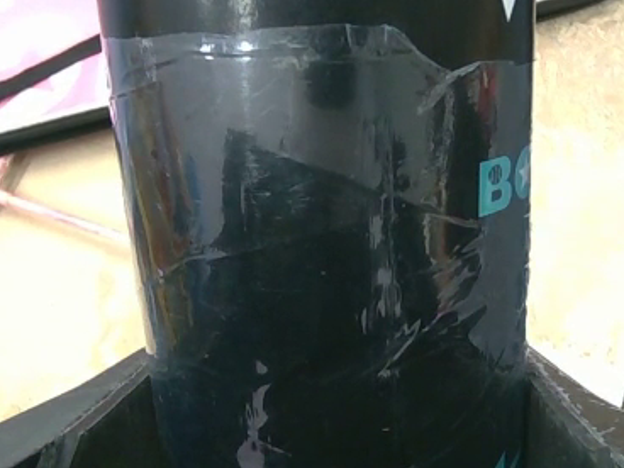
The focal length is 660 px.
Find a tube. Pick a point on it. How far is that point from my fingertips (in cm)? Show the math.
Where the fingertips would meet: at (347, 352), depth ≈ 14.8 cm
Tube: at (324, 221), depth ≈ 8.3 cm
Forward = object depth − fingertip depth = 8.3 − 14.8 = -6.5 cm
Right of the fingertips ≈ 0.1 cm
Down from the fingertips ≈ -2.7 cm
Total distance = √(forward² + right² + down²) = √((-6.5)² + 0.1² + (-2.7)²) = 7.0 cm
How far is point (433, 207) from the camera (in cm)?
8.6
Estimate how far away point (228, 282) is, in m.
0.086
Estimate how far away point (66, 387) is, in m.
0.394
